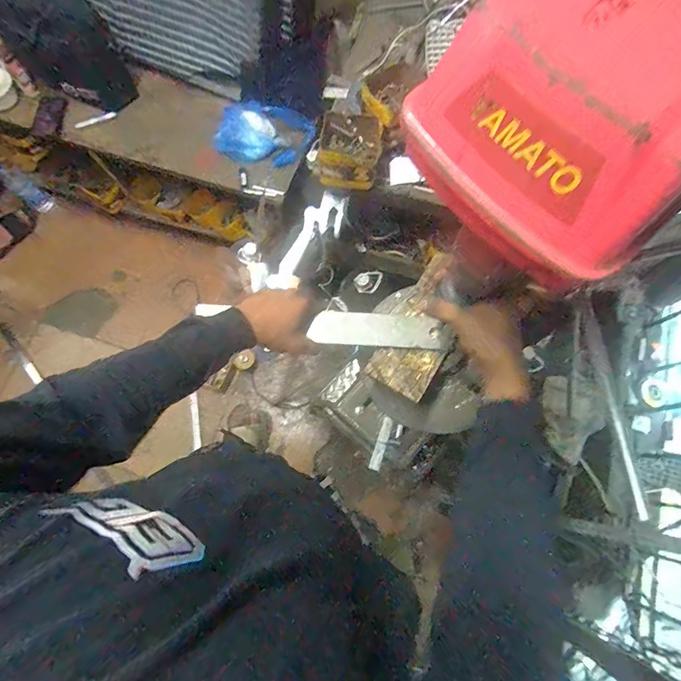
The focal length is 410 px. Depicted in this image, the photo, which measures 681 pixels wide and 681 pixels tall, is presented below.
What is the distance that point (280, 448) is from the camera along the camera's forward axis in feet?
4.934

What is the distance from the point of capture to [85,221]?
5.637 ft

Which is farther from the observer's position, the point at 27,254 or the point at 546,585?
the point at 27,254

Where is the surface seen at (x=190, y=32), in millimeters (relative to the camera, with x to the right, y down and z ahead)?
(-462, -952, 1267)

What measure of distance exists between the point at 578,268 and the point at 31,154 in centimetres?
190.3

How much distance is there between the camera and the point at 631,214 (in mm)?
200

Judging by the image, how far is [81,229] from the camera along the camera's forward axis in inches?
68.47

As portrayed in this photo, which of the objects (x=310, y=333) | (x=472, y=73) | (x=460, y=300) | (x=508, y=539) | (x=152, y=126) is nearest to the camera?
(x=472, y=73)

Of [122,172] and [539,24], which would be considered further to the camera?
[122,172]

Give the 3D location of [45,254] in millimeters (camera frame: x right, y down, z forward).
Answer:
(-1287, -375, 1788)

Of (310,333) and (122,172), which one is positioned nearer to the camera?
(310,333)

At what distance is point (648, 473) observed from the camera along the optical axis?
1036 mm

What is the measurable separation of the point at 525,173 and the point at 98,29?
1.547 m

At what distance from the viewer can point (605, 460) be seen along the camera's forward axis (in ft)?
3.566

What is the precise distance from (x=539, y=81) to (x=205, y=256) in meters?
1.614

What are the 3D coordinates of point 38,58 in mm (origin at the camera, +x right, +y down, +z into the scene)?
(-936, -873, 1271)

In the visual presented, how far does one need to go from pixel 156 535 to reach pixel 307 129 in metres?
1.257

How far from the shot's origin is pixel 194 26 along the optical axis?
1259 millimetres

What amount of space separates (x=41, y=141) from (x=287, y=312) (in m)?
1.471

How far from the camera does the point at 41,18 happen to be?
1230 mm

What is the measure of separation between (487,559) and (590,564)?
0.287 meters

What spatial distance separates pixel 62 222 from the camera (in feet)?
5.691

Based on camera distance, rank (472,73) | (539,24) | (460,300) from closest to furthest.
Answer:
(539,24), (472,73), (460,300)
